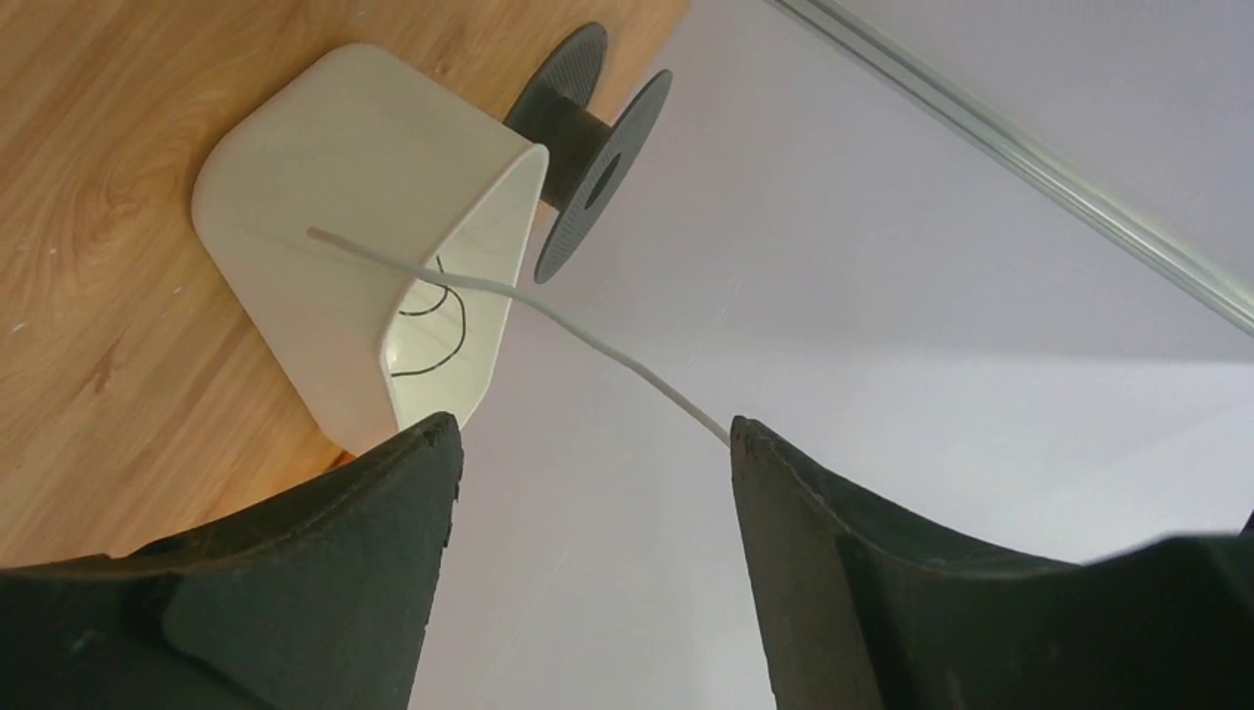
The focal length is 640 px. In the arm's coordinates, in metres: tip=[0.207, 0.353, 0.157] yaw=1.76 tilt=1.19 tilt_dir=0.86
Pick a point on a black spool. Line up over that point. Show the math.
Black spool: pixel (593, 148)
Spot straight below the gripper: (41, 87)
Gap right in the picture: about 0.095 m
Gap up in the picture: about -0.298 m
Picture right, in the arm's axes = (cos(yaw), sin(yaw)) = (cos(1.76), sin(1.76)) = (-0.188, 0.982)
Picture up, in the arm's axes = (-sin(yaw), cos(yaw)) = (-0.982, -0.188)
Move = gap right * picture right + gap up * picture up = 0.095 * (-0.188, 0.982) + (-0.298) * (-0.982, -0.188) = (0.275, 0.149) m
New position = tip + move = (0.207, 0.353) + (0.275, 0.149) = (0.482, 0.502) m
Distance to move = sqrt(0.275^2 + 0.149^2) = 0.313 m
Already lined up (within 0.02 m)? 0.313 >= 0.02, so no
